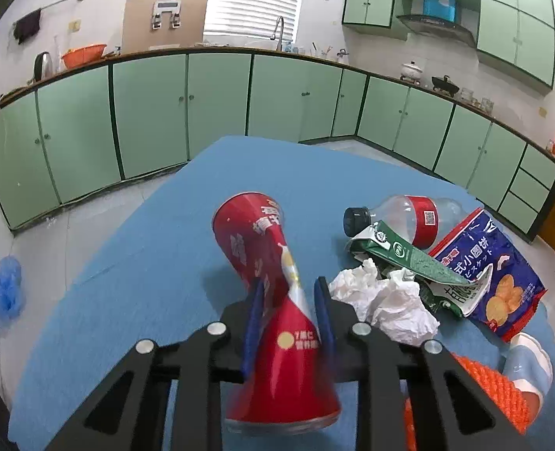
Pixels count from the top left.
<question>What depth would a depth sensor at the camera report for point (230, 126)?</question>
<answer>1.47 m</answer>
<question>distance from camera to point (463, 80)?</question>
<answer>1.55 m</answer>
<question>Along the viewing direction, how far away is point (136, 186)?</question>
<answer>1.25 m</answer>
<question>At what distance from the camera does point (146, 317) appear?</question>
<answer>0.16 m</answer>
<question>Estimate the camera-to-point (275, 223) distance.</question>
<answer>0.12 m</answer>
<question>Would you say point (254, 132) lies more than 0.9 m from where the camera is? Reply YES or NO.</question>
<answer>YES</answer>
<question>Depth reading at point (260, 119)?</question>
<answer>1.58 m</answer>
